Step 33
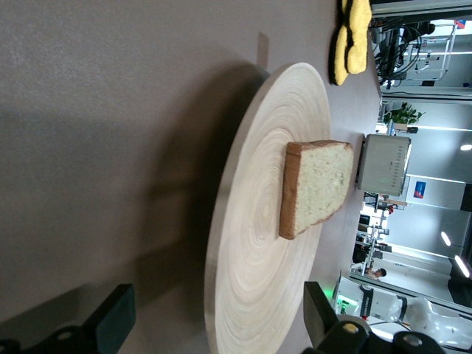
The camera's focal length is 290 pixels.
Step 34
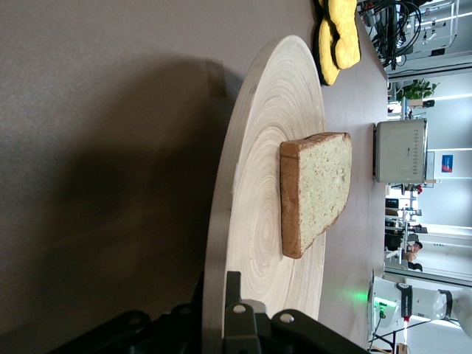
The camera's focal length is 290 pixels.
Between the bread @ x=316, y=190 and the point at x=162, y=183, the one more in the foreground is the point at x=162, y=183.
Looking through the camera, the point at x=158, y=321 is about 11 cm away.
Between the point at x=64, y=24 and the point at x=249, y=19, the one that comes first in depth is the point at x=64, y=24.
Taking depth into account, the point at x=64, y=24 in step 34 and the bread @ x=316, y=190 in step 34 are 24 cm apart.
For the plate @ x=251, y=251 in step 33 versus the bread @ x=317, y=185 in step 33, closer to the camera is the plate.
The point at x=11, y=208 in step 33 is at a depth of 11 cm.
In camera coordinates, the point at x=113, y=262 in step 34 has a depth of 15 cm.
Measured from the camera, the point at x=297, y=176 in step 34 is 25 cm away.
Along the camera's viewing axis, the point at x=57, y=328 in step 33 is 13 cm out.
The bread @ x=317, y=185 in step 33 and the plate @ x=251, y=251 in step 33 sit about 13 cm from each other.
